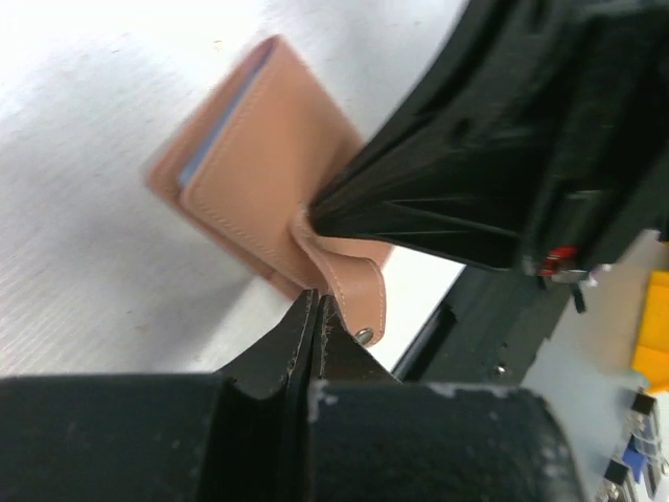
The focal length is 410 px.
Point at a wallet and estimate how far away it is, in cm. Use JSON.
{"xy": [268, 140], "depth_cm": 15.4}
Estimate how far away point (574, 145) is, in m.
0.09
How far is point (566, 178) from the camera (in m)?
0.10
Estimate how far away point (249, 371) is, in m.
0.08
